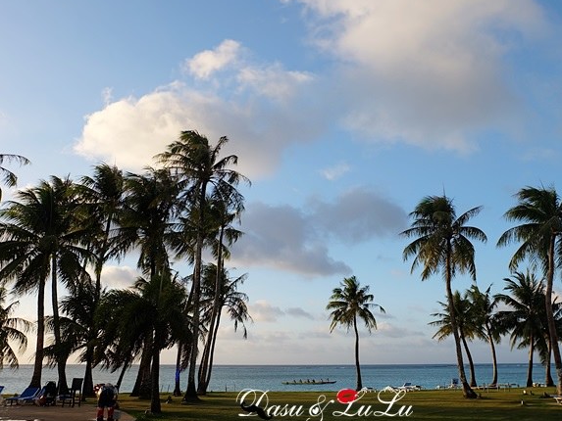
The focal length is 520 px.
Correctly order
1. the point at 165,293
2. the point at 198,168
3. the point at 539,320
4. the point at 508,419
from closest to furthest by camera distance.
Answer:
1. the point at 508,419
2. the point at 165,293
3. the point at 198,168
4. the point at 539,320

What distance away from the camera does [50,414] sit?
21.4 meters

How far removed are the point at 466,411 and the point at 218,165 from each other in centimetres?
1853

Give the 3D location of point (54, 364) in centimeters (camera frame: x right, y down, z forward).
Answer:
(-1402, 961, 3386)

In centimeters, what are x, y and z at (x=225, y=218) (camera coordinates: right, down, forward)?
(-353, 53, 3384)

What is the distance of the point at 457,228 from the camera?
103 ft

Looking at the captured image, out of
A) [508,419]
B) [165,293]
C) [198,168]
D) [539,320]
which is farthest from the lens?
[539,320]

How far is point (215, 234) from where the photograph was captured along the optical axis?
37631 mm

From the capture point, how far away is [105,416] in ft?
65.0

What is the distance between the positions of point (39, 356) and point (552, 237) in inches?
1207

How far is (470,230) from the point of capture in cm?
3128

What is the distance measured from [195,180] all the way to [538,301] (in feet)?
113

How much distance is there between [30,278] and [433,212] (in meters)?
24.9

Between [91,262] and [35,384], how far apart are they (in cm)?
767

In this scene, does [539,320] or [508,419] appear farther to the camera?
[539,320]

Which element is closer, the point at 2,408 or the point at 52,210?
the point at 2,408

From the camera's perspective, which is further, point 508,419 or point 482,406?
point 482,406

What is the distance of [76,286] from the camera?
116ft

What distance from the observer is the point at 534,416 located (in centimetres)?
1957

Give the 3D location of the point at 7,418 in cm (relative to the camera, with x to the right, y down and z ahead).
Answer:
(-982, 752, 1978)

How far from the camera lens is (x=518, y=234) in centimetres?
3021

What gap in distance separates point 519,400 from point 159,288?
19257 millimetres

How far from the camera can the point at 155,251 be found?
3210 cm
